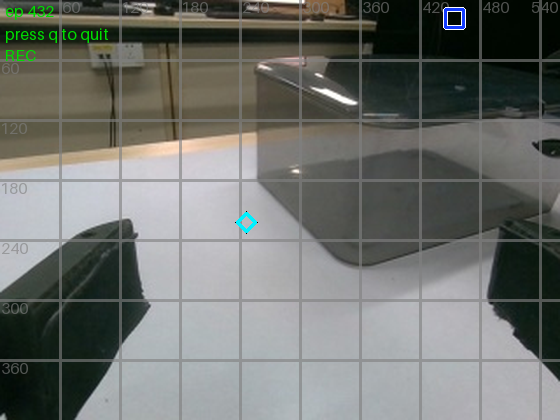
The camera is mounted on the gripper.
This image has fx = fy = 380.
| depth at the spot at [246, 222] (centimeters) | 29.0 |
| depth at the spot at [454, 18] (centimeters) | 137.9 |
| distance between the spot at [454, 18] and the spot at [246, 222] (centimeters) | 145.6 |
